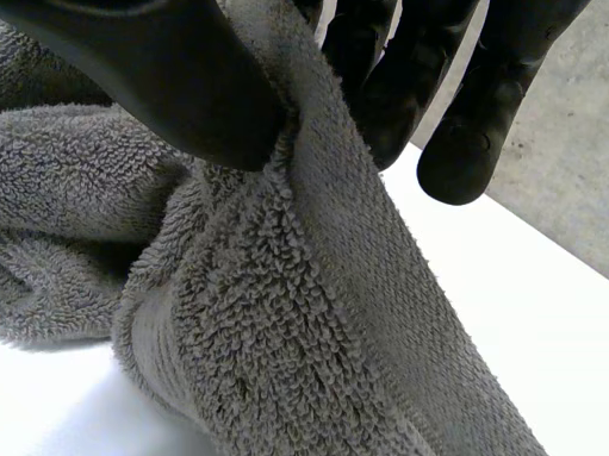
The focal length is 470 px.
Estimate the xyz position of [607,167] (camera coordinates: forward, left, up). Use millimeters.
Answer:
(555, -363, 73)

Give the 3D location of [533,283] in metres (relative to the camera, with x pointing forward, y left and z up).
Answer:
(0.480, -0.234, -0.057)

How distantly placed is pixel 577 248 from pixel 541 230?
0.047 meters

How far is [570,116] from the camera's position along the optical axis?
56.3 centimetres

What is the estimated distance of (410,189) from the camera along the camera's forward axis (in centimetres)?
53.6

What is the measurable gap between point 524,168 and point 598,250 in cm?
13.4

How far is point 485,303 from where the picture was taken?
1.353 feet

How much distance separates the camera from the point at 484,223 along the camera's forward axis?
0.553 m

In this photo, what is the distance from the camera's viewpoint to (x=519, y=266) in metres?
0.501

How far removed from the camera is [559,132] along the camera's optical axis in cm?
57.4

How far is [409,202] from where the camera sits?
508 mm

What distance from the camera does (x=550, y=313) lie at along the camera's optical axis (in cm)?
44.6

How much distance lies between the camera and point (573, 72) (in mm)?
550

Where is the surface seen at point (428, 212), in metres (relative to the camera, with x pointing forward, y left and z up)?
(0.507, -0.134, 0.017)
